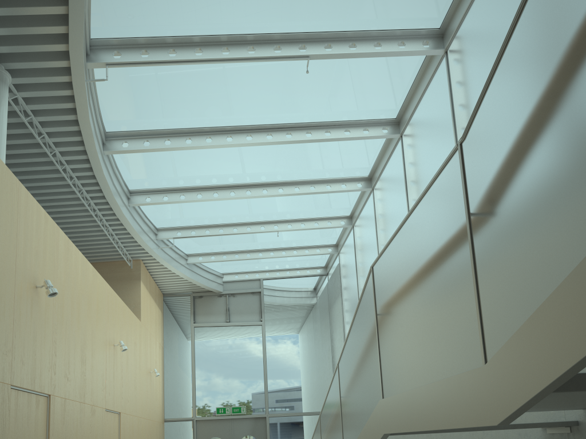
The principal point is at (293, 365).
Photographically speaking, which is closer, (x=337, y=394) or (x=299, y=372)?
(x=337, y=394)

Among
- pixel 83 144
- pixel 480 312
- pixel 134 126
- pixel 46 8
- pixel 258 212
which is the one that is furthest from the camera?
pixel 258 212

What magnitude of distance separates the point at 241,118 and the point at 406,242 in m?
5.18

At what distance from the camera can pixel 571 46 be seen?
1.42 m

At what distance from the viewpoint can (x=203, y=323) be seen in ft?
44.8

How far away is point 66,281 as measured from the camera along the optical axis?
20.0 ft

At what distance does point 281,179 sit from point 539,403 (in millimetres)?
7533

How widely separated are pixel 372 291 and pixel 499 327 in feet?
6.08

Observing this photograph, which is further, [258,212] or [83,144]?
[258,212]

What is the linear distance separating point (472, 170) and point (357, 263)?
28.7 ft

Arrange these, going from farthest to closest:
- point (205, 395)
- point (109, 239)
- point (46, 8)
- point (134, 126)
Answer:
point (205, 395) → point (109, 239) → point (134, 126) → point (46, 8)

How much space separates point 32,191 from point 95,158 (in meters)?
1.49

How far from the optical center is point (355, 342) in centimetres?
428

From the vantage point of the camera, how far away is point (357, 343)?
4.20 m

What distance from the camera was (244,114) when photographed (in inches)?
272

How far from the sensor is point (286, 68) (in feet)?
20.1

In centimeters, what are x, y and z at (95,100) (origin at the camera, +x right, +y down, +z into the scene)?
(-251, -336, 618)

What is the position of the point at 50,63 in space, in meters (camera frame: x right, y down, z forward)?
(-2.48, -3.08, 4.97)

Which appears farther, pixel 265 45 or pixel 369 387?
pixel 265 45

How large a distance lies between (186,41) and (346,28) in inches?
72.4

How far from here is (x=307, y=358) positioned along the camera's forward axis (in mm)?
13805

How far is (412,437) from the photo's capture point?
24.3ft

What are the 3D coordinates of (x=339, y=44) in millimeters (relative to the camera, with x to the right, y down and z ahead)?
(543, -3773, 5726)
